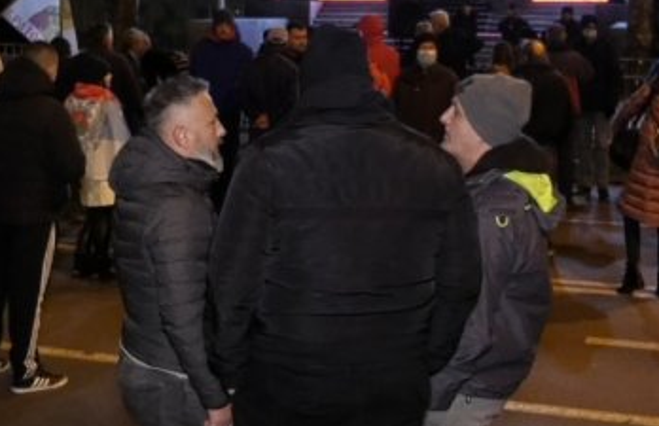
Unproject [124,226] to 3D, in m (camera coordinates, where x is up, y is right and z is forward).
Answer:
(-0.04, -0.67, 3.85)

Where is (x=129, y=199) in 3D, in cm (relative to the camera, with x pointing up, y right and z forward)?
(4, -64, 378)

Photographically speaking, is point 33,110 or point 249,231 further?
point 33,110

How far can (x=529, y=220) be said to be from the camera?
3.64m

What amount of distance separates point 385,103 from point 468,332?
0.80 m

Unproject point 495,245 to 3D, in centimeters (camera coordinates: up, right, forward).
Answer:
(-10, 50, 359)

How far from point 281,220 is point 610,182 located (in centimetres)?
1170

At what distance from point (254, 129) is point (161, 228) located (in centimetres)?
664

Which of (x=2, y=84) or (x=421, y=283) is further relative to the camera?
(x=2, y=84)

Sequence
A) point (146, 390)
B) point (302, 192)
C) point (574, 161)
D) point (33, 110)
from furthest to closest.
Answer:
point (574, 161)
point (33, 110)
point (146, 390)
point (302, 192)

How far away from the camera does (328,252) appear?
2.97 m

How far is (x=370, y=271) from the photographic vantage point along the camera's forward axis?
300 centimetres

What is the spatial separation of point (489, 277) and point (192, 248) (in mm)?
904

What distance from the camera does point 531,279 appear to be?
12.0ft

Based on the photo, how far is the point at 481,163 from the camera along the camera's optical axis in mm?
3790

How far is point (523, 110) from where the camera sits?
3.84 meters

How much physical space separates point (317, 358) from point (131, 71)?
24.0 ft

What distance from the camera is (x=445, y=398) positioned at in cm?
355

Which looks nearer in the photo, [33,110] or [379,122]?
[379,122]

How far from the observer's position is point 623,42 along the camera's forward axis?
22265mm

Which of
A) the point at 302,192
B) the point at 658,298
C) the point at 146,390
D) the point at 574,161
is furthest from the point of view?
the point at 574,161

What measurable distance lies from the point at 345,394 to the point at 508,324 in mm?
824

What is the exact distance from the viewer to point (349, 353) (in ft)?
9.84
